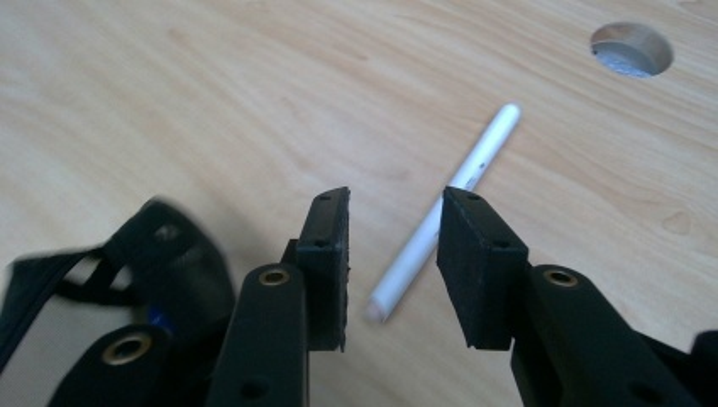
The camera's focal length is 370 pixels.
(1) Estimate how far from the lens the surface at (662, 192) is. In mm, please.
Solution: 198
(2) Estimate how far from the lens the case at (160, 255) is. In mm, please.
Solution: 135
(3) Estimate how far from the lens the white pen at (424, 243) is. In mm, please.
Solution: 183
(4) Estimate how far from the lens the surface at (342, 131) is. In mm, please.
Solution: 228
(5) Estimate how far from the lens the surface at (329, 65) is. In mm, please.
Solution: 251
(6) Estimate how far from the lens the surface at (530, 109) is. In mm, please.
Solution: 226
